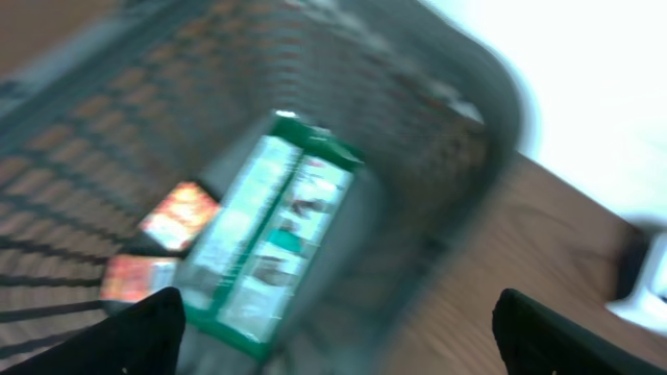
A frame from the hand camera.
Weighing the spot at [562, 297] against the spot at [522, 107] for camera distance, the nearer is the spot at [522, 107].
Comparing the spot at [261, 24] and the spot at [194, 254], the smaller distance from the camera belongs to the spot at [261, 24].
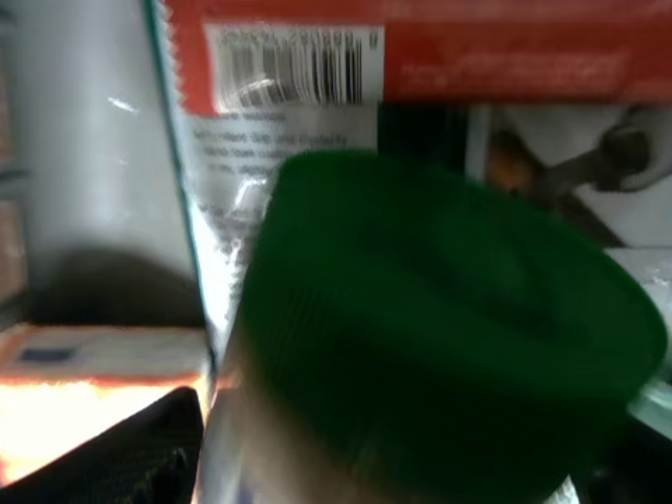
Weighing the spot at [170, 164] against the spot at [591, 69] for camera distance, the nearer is the spot at [591, 69].
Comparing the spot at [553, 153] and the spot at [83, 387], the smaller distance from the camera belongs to the spot at [553, 153].
